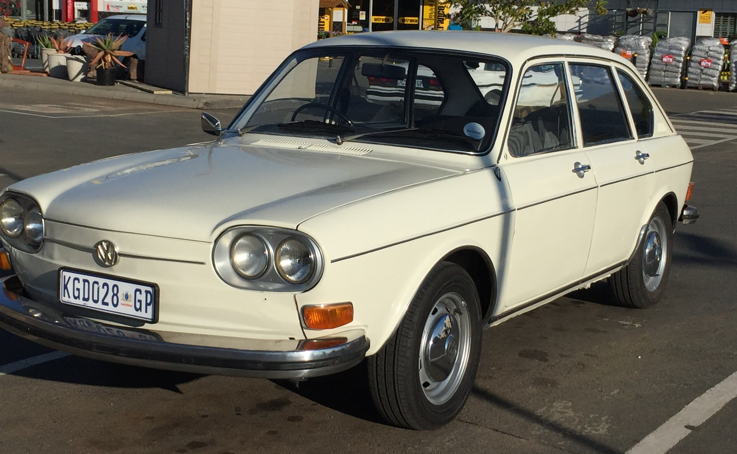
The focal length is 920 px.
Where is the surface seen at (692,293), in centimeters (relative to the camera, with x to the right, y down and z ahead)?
(226, 46, 642)

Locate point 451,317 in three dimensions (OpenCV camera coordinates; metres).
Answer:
(0.36, 0.40, 4.02)

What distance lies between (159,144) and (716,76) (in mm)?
22544

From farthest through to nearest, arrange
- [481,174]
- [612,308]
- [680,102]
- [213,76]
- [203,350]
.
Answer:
[680,102]
[213,76]
[612,308]
[481,174]
[203,350]

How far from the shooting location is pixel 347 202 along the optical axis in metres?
3.57

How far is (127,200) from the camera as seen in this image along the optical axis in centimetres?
368

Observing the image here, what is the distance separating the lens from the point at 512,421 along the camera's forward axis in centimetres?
412

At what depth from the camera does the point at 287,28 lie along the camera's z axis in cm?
2133

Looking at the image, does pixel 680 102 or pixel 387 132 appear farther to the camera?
pixel 680 102

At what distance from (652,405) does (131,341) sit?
8.04 ft

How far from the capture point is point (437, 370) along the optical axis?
157 inches

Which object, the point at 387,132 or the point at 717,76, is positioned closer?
the point at 387,132

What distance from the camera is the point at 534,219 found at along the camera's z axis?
4.40 meters

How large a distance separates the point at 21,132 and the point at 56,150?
2026mm

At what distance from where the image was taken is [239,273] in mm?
3412

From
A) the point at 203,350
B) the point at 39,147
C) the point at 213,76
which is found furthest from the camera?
the point at 213,76

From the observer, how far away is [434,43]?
495cm

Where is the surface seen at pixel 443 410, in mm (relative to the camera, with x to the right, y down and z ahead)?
(323, 795, 3980)

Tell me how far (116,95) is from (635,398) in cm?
1741

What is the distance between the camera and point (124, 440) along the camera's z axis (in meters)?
3.82

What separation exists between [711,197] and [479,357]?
7069mm

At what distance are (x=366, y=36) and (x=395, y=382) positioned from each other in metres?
2.33

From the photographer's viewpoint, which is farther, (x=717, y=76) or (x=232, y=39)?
(x=717, y=76)
